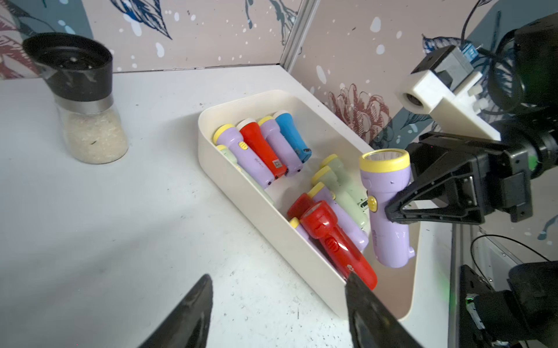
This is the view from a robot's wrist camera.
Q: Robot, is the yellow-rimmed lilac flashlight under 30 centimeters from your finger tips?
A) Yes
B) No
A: A
